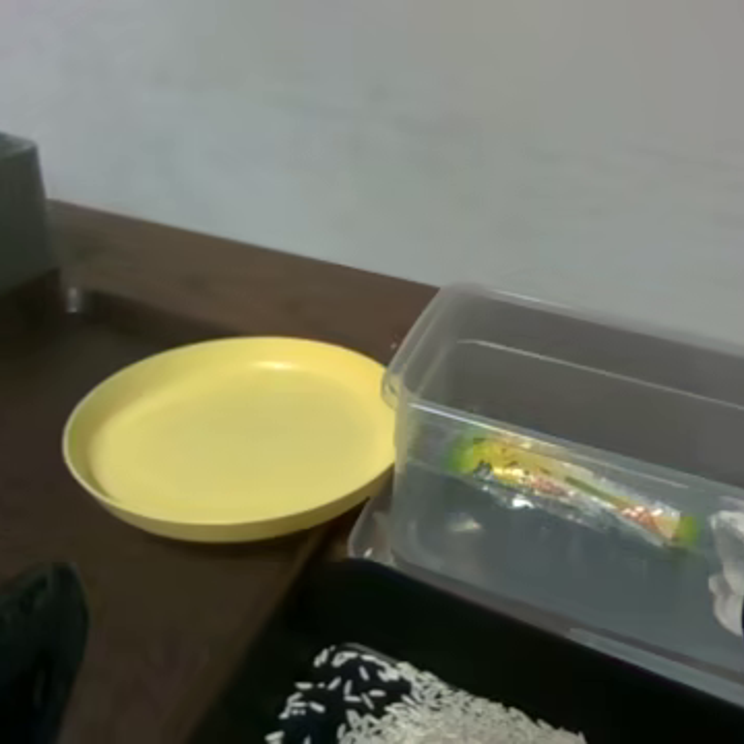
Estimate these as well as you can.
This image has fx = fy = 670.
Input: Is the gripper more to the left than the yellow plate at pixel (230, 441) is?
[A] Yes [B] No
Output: [B]
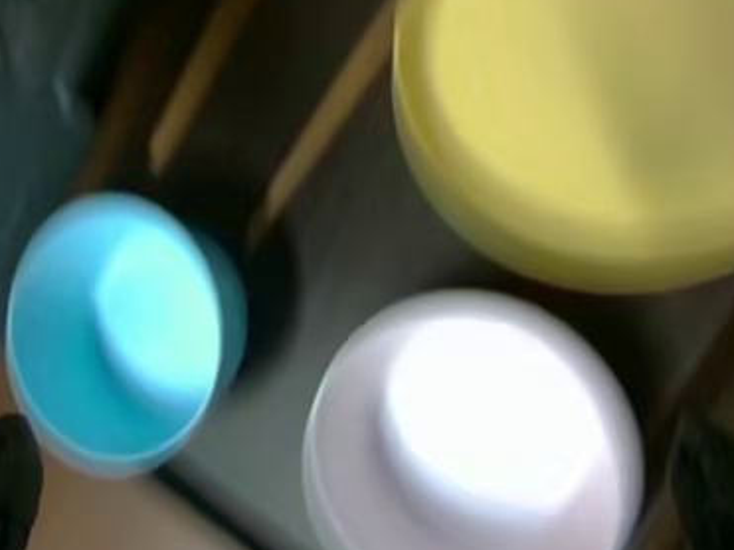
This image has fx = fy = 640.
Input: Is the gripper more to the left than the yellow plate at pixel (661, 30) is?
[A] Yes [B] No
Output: [A]
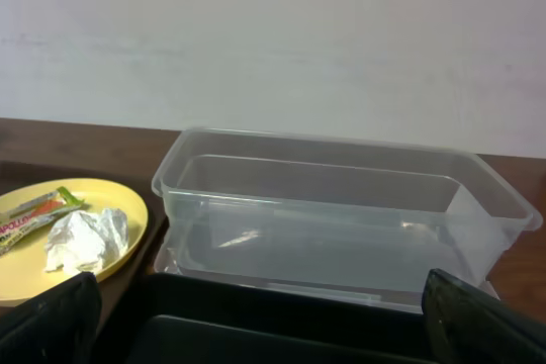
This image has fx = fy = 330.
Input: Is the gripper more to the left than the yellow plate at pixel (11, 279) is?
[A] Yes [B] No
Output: [B]
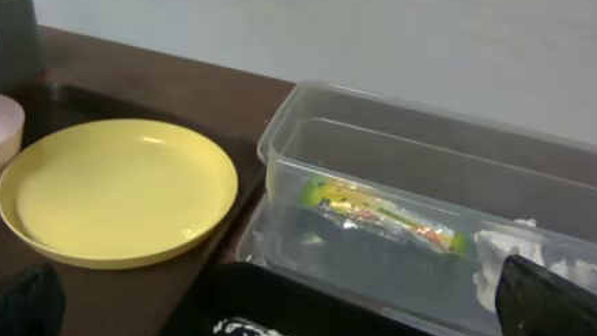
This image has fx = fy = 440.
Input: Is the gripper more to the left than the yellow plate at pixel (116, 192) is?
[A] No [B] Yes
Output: [A]
